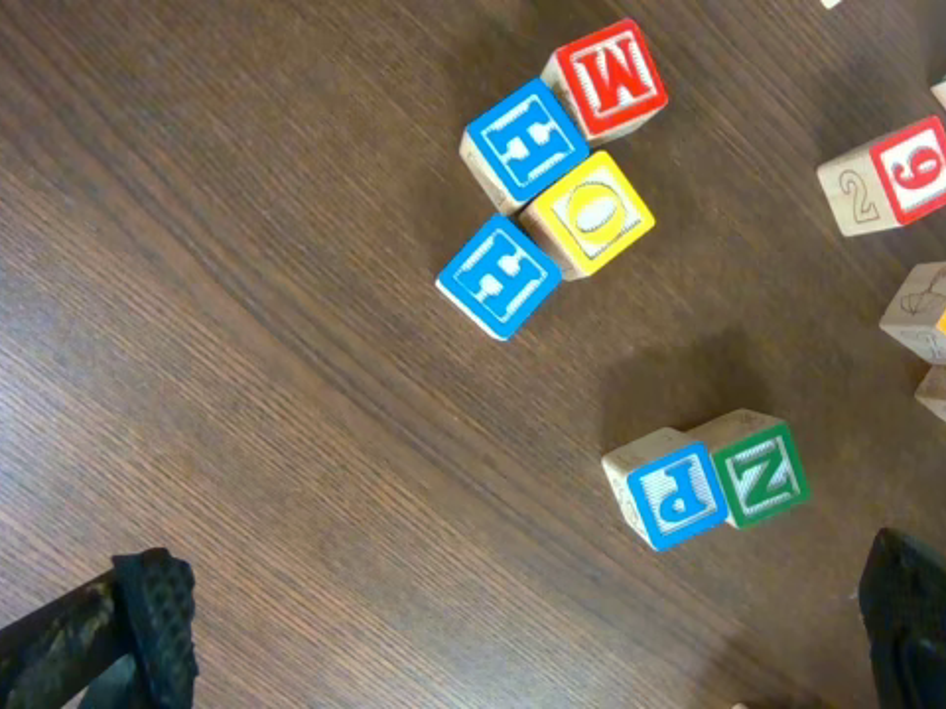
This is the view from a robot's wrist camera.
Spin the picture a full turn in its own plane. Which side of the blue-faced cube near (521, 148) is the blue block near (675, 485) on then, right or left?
Right.
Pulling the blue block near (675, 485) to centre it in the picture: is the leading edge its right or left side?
Left.
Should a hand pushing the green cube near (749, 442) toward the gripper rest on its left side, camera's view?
No.
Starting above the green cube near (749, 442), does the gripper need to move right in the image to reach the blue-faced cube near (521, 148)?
No.
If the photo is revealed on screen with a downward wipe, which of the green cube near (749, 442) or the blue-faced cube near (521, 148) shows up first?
The blue-faced cube.
